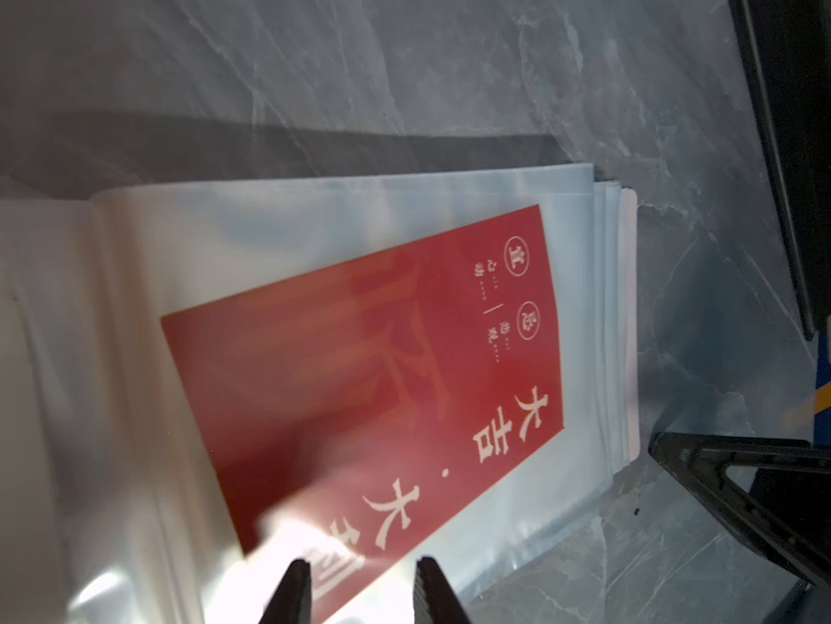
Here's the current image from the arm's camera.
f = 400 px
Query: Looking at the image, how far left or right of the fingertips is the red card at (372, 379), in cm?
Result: right 0.2 cm
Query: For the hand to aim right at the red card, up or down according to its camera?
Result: up
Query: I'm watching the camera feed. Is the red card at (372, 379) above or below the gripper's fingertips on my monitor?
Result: above
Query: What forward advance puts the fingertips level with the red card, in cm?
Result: about 4.4 cm
